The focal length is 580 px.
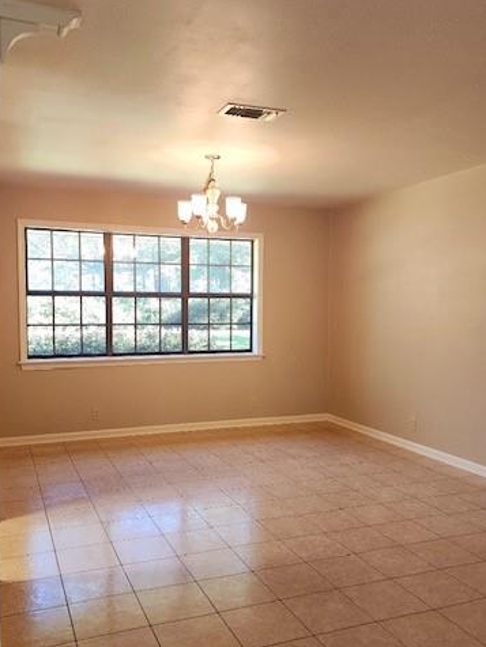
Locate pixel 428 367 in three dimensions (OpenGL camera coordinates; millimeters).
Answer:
(1660, -400, -5238)

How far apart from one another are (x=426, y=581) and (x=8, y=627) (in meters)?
1.99

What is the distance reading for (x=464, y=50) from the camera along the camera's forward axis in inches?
101

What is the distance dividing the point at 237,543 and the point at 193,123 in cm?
253

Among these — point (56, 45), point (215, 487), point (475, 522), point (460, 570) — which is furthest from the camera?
point (215, 487)

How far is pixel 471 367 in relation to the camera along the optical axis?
476 cm

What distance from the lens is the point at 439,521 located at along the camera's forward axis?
12.2 feet

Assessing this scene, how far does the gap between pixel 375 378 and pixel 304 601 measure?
3552mm

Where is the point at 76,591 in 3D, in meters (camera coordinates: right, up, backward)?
(-0.80, -1.30, -2.74)

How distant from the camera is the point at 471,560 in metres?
3.13

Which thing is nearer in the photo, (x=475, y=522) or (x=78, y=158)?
(x=475, y=522)

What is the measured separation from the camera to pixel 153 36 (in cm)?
245

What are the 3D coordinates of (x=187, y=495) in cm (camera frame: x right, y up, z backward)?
(-41, -125, -416)

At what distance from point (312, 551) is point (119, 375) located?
322cm

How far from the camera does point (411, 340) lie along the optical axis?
5460 mm

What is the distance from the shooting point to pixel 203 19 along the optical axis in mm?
2309

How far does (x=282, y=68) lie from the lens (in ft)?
9.05

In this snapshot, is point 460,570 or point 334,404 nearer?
point 460,570

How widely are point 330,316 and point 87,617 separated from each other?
4.83 meters

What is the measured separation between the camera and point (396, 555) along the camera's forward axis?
3.20m

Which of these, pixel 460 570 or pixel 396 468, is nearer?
pixel 460 570

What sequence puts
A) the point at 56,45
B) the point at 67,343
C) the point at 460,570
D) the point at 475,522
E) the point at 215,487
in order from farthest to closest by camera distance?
the point at 67,343
the point at 215,487
the point at 475,522
the point at 460,570
the point at 56,45

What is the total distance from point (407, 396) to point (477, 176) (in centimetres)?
204
